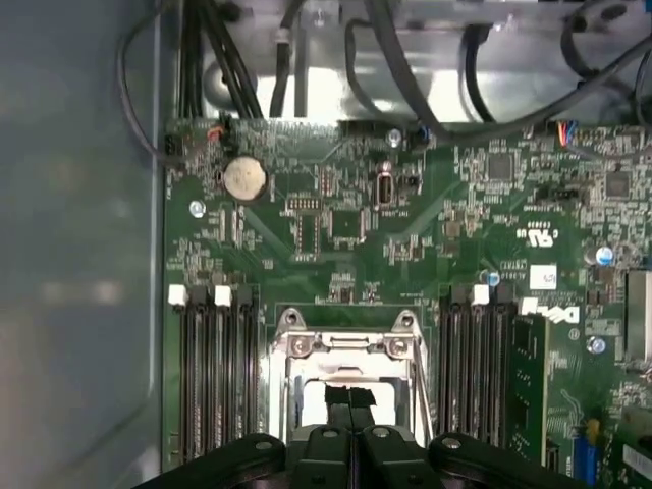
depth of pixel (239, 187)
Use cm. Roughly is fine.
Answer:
Roughly 19 centimetres.
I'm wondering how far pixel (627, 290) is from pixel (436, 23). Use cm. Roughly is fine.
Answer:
Roughly 16 centimetres.
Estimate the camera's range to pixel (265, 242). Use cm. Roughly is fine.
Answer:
Roughly 20 centimetres.
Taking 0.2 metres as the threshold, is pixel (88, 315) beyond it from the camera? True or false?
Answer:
False.
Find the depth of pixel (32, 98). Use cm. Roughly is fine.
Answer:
Roughly 11 centimetres.
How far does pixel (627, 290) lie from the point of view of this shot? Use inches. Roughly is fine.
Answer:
Roughly 8 inches.
